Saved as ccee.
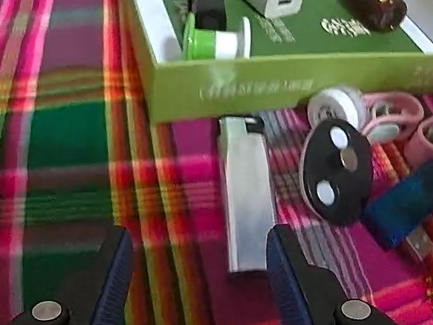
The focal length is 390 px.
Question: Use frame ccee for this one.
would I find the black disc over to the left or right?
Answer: Right

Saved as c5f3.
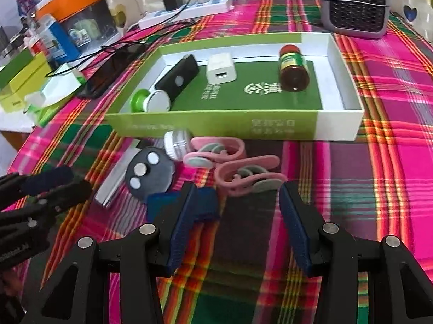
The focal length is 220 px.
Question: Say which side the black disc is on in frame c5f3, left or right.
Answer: Left

